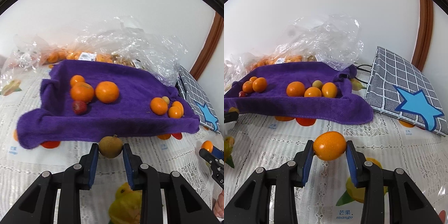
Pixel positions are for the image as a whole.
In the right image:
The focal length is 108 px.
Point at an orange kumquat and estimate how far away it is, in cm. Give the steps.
Position in the image: (330, 145)
Opposite edges: (315, 154), (344, 137)
Span in pixels = √((344 - 315)² + (154 - 137)²) = 34 px
Physical span ≈ 3.4 cm
Distance = focal length · physical span / span in pixels = 108 · 3.4 / 34 = 10.8 cm
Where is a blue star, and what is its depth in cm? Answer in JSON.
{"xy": [419, 104], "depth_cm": 19.0}
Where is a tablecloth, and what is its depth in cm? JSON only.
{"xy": [380, 154], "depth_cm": 13.6}
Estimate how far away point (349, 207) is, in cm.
8.4
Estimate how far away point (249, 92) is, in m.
0.230
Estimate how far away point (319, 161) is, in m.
0.130
